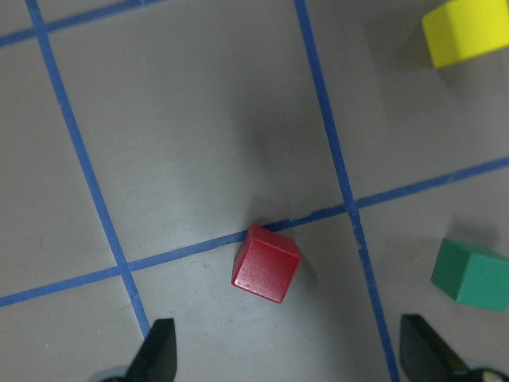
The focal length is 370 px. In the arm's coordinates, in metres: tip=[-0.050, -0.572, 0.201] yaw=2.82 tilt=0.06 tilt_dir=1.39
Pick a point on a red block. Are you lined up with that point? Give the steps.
Red block: at (267, 260)
Where the gripper would land: (267, 216)
Error right in the image: about -0.002 m
Error up in the image: about -0.027 m
Image right, in the arm's axes = (cos(yaw), sin(yaw)) = (cos(2.82), sin(2.82)) = (-0.949, 0.316)
Image up, in the arm's axes = (-sin(yaw), cos(yaw)) = (-0.316, -0.949)
Move = error right * image right + error up * image up = -0.002 * (-0.949, 0.316) + (-0.027) * (-0.316, -0.949) = (0.010, 0.025) m
Goal = tip + move = (-0.050, -0.572) + (0.010, 0.025) = (-0.040, -0.547) m
Length of the move = sqrt(0.010^2 + 0.025^2) = 0.027 m
Lined up (within 0.02 m)? 0.027 >= 0.02, so no
